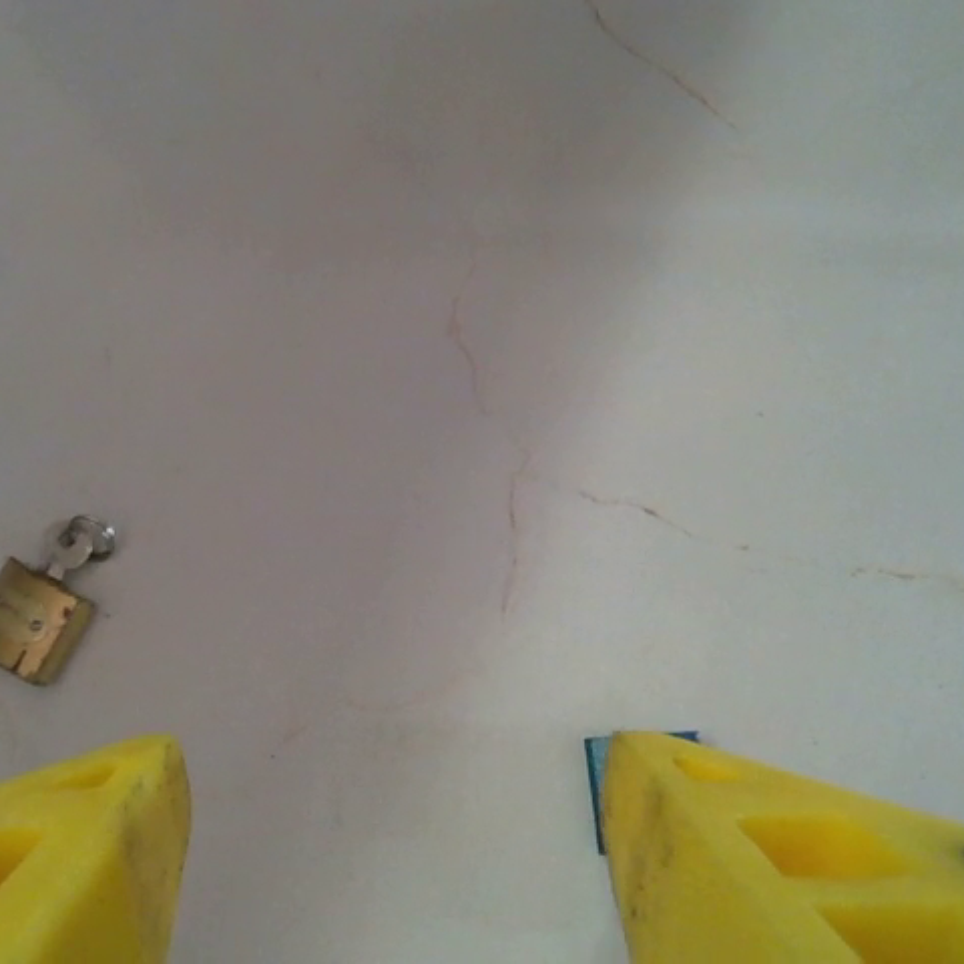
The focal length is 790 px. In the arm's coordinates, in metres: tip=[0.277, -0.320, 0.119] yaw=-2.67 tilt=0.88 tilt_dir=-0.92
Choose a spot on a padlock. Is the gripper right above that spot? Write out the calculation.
Padlock: pixel (31, 621)
Spot straight below the gripper: (489, 798)
Gap right in the image ≈ -0.119 m
Gap up in the image ≈ 0.046 m
Image right, in the arm's axes = (cos(yaw), sin(yaw)) = (cos(-2.67), sin(-2.67)) = (-0.891, -0.454)
Image up, in the arm's axes = (-sin(yaw), cos(yaw)) = (0.454, -0.891)
Move = gap right × image right + gap up × image up = -0.119 × (-0.891, -0.454) + 0.046 × (0.454, -0.891) = (0.127, 0.013) m
Goal = tip + move = (0.277, -0.320) + (0.127, 0.013) = (0.404, -0.307) m
Length of the move = √(0.127² + 0.013²) = 0.128 m
Lined up (within 0.02 m)? 0.128 ≥ 0.02, so no
